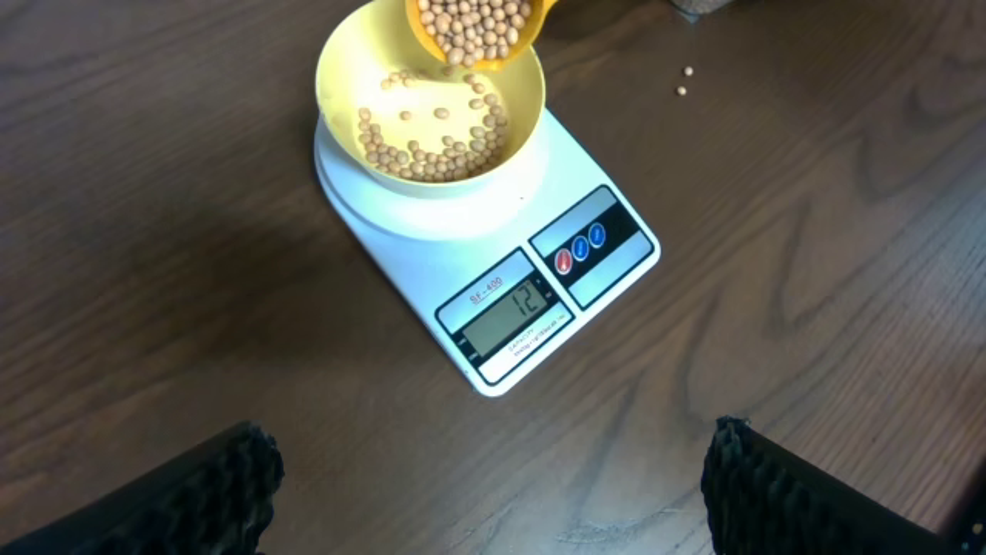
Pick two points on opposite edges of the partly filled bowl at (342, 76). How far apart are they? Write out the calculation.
Physical span ≈ 11.5 cm
Edges: (318, 66), (527, 143)
Span in pixels = √((527 - 318)² + (143 - 66)²) = 223 px
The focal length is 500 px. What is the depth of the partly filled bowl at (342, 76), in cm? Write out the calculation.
Distance from the camera = focal length × physical span / span in pixels = 500 × 11.5 / 223 = 25.8 cm
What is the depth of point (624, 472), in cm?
29.4
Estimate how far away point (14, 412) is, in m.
0.265
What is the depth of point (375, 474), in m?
0.278
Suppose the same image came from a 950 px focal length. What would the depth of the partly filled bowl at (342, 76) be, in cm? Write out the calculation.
Distance from the camera = focal length × physical span / span in pixels = 950 × 11.5 / 223 = 49.0 cm
